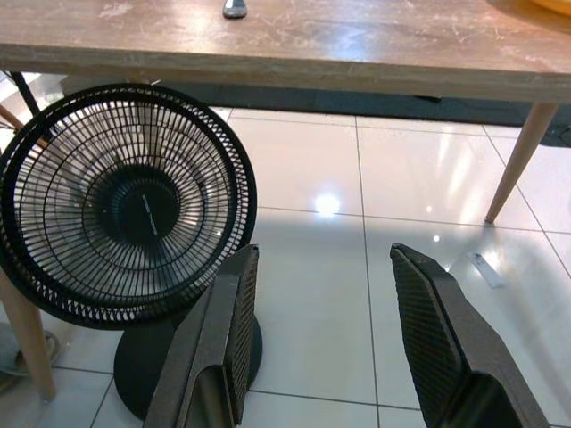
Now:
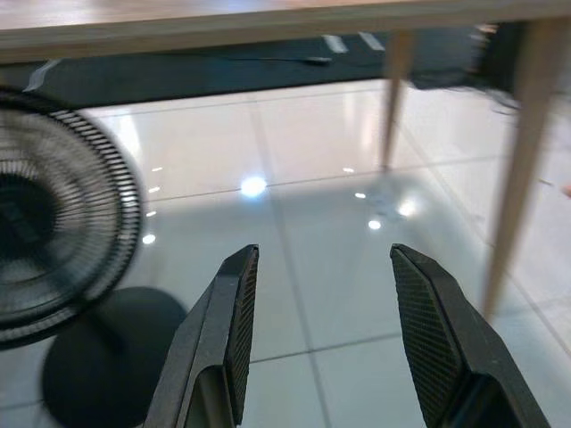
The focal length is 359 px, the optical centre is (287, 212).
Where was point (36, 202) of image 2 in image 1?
[165, 197]
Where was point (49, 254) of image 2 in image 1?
[165, 248]
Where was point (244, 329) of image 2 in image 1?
on the gripper
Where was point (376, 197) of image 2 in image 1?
[473, 252]
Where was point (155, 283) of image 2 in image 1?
hidden
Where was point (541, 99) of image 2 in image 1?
out of view
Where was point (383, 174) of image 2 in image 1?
[486, 229]
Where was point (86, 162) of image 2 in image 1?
[215, 168]
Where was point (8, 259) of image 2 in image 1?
[131, 243]
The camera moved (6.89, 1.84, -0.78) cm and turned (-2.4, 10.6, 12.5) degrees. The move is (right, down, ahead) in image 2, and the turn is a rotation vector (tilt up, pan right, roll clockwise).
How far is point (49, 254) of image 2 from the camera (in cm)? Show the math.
In image 1: (165, 248)
Lens distortion: small
Without the rotation = (165, 248) rotated by (2.4, -10.6, -12.5) degrees = (97, 270)
Disparity in x = 97 - 49 = 48 px
Pixels from centre = 97 - 287 = -190 px
Depth = (focal length * move right - pixels from centre * move ahead) / disparity = (359 * 6.89 - (-190) * (-0.78)) / 48 = (2473.51 - 148.2) / 48 = 2325.31 / 48 = 48.4 cm
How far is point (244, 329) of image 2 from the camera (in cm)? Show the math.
In image 1: it moves with the camera, so can't triangulate
Depth ~ 8.2 cm
